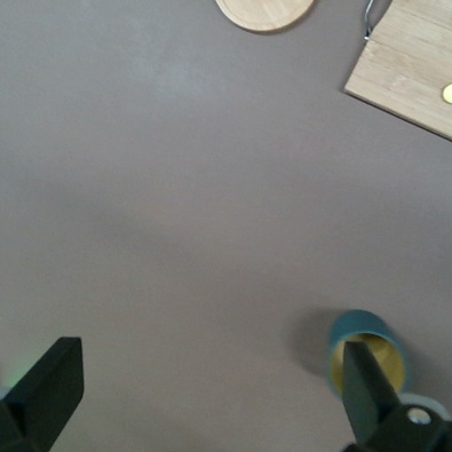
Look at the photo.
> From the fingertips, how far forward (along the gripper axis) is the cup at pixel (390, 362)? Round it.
30 cm
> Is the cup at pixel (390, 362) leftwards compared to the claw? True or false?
False
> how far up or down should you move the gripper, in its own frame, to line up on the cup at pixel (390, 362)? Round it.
14 cm down
